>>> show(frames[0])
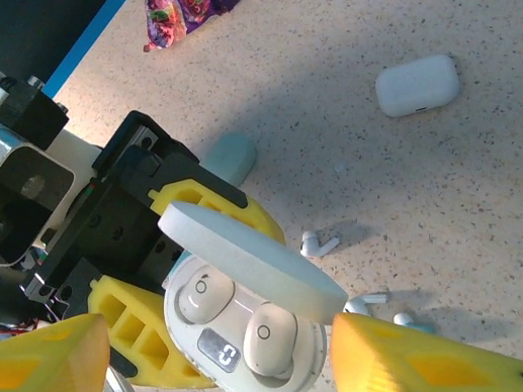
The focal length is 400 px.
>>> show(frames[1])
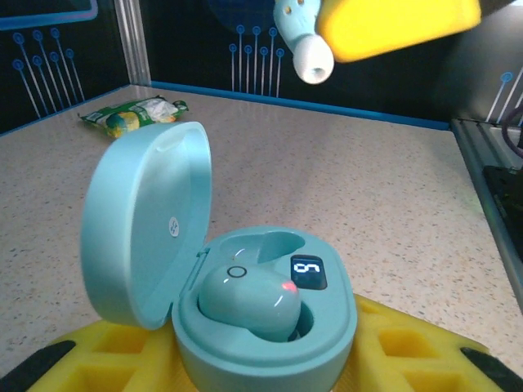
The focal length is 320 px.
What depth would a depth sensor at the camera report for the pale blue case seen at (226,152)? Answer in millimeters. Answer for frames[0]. 381 mm.
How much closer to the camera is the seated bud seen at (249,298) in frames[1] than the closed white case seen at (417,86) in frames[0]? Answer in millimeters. 255 mm.
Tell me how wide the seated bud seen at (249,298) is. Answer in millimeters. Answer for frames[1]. 13 mm.
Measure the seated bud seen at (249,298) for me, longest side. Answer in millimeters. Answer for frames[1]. 21 mm.
